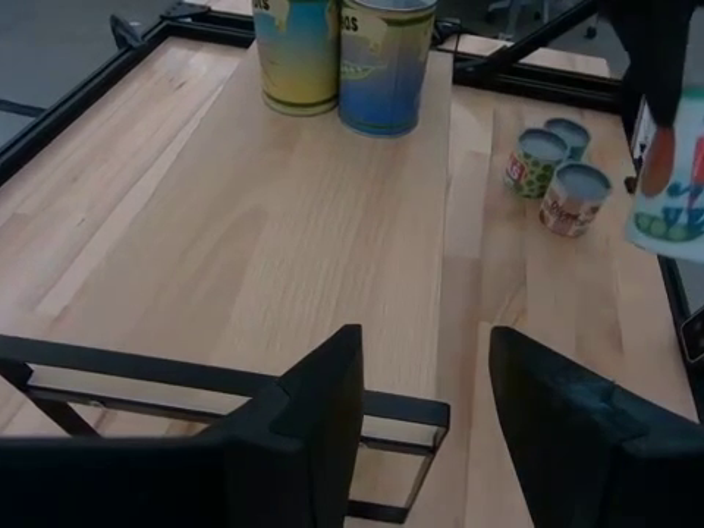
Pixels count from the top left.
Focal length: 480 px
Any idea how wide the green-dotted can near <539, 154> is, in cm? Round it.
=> 5 centimetres.
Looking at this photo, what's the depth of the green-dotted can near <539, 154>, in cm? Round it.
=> 54 centimetres.
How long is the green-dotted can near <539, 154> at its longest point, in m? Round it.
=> 0.08 metres.
